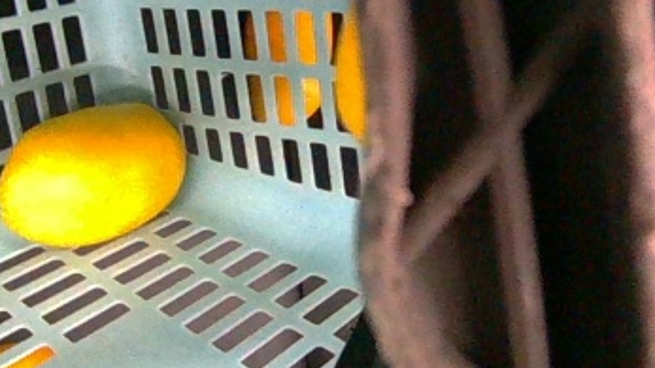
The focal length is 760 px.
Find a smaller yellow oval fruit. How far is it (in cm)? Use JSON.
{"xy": [89, 174], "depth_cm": 29.4}
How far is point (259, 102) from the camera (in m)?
0.308
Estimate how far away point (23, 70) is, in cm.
31.5
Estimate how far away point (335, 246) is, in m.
0.297
